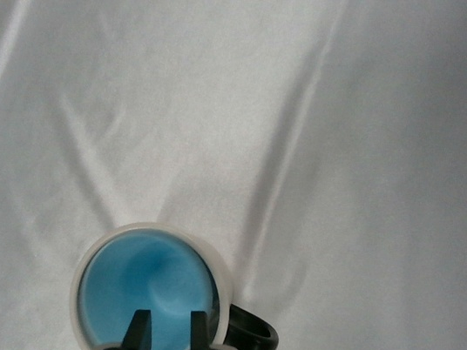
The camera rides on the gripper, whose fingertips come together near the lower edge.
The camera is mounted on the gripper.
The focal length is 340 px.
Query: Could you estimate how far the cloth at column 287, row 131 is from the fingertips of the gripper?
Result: 18.6 centimetres
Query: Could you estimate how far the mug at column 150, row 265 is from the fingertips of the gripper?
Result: 9.4 centimetres
